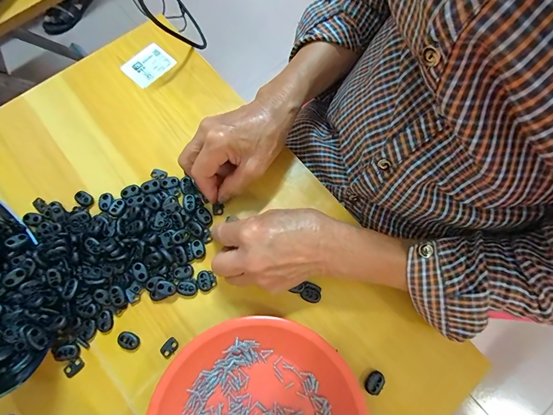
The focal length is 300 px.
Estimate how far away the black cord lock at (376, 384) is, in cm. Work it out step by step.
Edges: (374, 370), (374, 395)
Actual size ≈ 2.5 cm
Apparent size = 395 - 370 = 25 px
Distance = focal length * actual size / apparent size = 300 * 2.5 / 25 = 30.0 cm
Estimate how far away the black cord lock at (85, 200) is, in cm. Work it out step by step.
Edges: (76, 193), (92, 205)
Actual size ≈ 2.3 cm
Apparent size = sqrt((92 - 76)^2 + (205 - 193)^2) = 20 px
Distance = focal length * actual size / apparent size = 300 * 2.3 / 20 = 34.5 cm
